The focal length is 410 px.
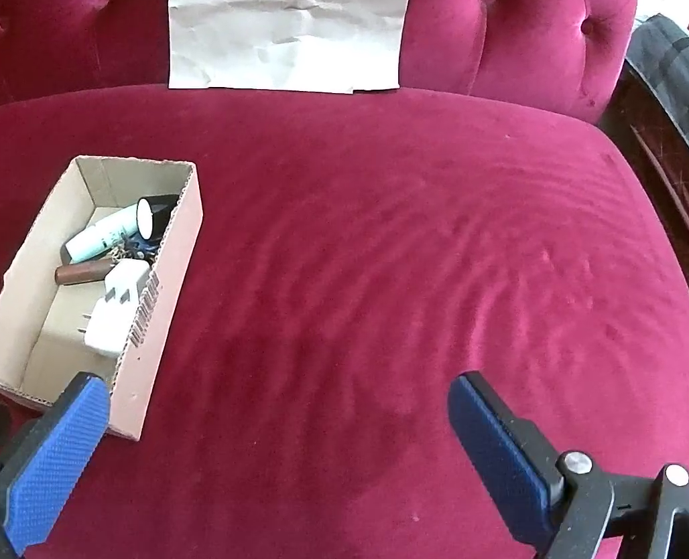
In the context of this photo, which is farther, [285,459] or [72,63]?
[72,63]

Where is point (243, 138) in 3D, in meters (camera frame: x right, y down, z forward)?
(-0.108, -0.155, 0.424)

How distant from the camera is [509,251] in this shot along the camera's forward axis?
1.266ft

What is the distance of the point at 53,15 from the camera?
38.2 cm

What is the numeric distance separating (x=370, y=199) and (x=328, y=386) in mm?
189

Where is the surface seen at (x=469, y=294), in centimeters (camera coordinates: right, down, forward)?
(11.1, 1.4, 35.5)

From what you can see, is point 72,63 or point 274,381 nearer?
point 274,381

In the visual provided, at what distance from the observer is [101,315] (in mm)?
265

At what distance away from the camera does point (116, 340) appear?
0.258 m

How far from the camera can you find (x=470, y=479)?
27.2 cm

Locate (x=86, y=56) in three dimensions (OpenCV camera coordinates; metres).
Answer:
(-0.358, -0.320, 0.440)

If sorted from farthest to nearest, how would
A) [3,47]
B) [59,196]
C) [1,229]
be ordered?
[3,47] > [1,229] > [59,196]

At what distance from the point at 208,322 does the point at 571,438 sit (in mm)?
319

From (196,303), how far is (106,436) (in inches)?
5.09

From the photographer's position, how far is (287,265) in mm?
347

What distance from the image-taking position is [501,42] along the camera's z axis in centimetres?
48.8

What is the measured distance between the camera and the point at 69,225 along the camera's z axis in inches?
11.89

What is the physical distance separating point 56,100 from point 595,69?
0.837 metres

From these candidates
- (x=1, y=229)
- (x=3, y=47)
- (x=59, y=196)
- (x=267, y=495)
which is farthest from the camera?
(x=3, y=47)

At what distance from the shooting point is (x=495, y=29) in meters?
0.477

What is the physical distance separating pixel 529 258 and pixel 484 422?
13.00 inches

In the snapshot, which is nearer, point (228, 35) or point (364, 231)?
point (364, 231)

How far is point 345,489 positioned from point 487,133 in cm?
43.3
